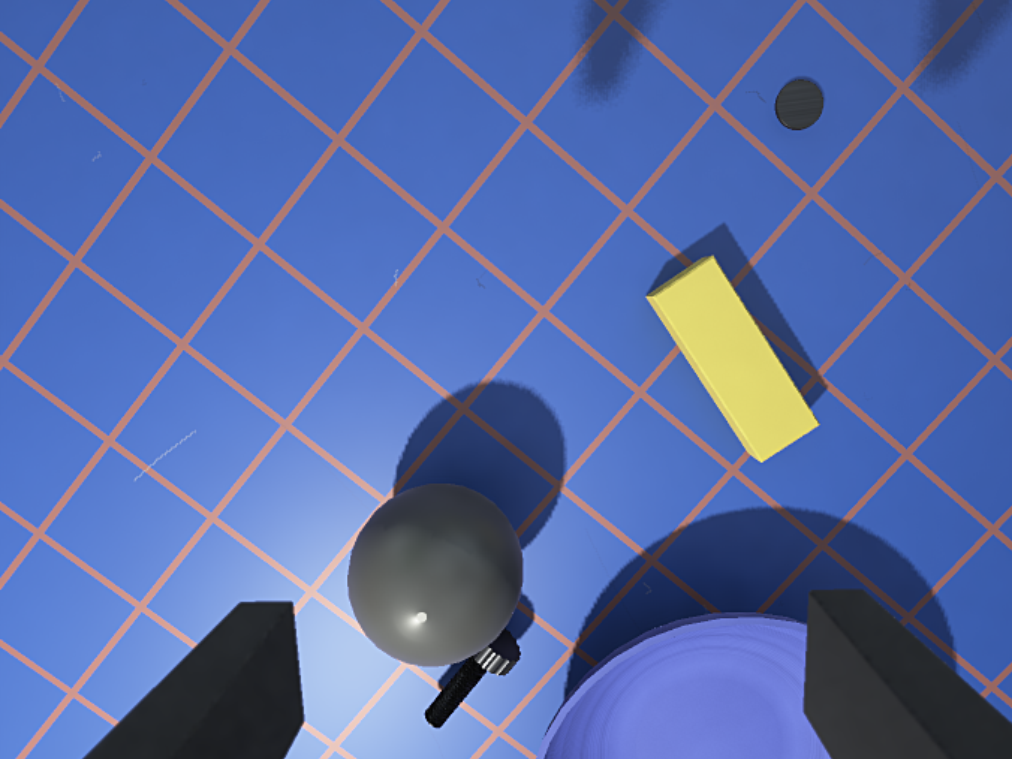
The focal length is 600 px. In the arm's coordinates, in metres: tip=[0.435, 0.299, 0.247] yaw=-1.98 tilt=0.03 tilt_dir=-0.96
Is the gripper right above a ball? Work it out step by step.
Ball: pixel (434, 575)
Going straight down, the gripper lands at: (540, 440)
Gap right in the image ≈ -0.037 m
Gap up in the image ≈ -0.029 m
Image right, in the arm's axes = (cos(yaw), sin(yaw)) = (cos(-1.98), sin(-1.98)) = (-0.398, -0.917)
Image up, in the arm's axes = (-sin(yaw), cos(yaw)) = (0.917, -0.398)
Move = gap right × image right + gap up × image up = -0.037 × (-0.398, -0.917) + (-0.029) × (0.917, -0.398) = (-0.012, 0.045) m
New position = tip + move = (0.435, 0.299) + (-0.012, 0.045) = (0.423, 0.344) m
Distance to move = √((-0.012)² + 0.045²) = 0.047 m
Lined up (within 0.02 m)? 0.047 ≥ 0.02, so no
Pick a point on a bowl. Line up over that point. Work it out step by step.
Bowl: pixel (692, 704)
Going straight down, the gripper lands at: (540, 440)
Gap right in the image ≈ 0.066 m
Gap up in the image ≈ -0.124 m
Image right, in the arm's axes = (cos(yaw), sin(yaw)) = (cos(-1.98), sin(-1.98)) = (-0.398, -0.917)
Image up, in the arm's axes = (-sin(yaw), cos(yaw)) = (0.917, -0.398)
Move = gap right × image right + gap up × image up = 0.066 × (-0.398, -0.917) + (-0.124) × (0.917, -0.398) = (-0.140, -0.011) m
New position = tip + move = (0.435, 0.299) + (-0.140, -0.011) = (0.295, 0.288) m
Distance to move = √((-0.140)² + (-0.011)²) = 0.140 m
Lined up already (within 0.02 m)? 0.140 ≥ 0.02, so no
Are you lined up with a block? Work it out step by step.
Block: pixel (732, 358)
Going straight down, the gripper lands at: (540, 440)
Gap right in the image ≈ 0.078 m
Gap up in the image ≈ 0.036 m
Image right, in the arm's axes = (cos(yaw), sin(yaw)) = (cos(-1.98), sin(-1.98)) = (-0.398, -0.917)
Image up, in the arm's axes = (-sin(yaw), cos(yaw)) = (0.917, -0.398)
Move = gap right × image right + gap up × image up = 0.078 × (-0.398, -0.917) + 0.036 × (0.917, -0.398) = (0.002, -0.086) m
New position = tip + move = (0.435, 0.299) + (0.002, -0.086) = (0.437, 0.213) m
Distance to move = √(0.002² + (-0.086)²) = 0.086 m
Lined up (within 0.02 m)? 0.086 ≥ 0.02, so no
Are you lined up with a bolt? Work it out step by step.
Bolt: pixel (470, 674)
Going straight down, the gripper lands at: (540, 440)
Gap right in the image ≈ -0.033 m
Gap up in the image ≈ -0.097 m
Image right, in the arm's axes = (cos(yaw), sin(yaw)) = (cos(-1.98), sin(-1.98)) = (-0.398, -0.917)
Image up, in the arm's axes = (-sin(yaw), cos(yaw)) = (0.917, -0.398)
Move = gap right × image right + gap up × image up = -0.033 × (-0.398, -0.917) + (-0.097) × (0.917, -0.398) = (-0.076, 0.069) m
New position = tip + move = (0.435, 0.299) + (-0.076, 0.069) = (0.359, 0.368) m
Distance to move = √((-0.076)² + 0.069²) = 0.103 m
Lined up (within 0.02 m)? 0.103 ≥ 0.02, so no
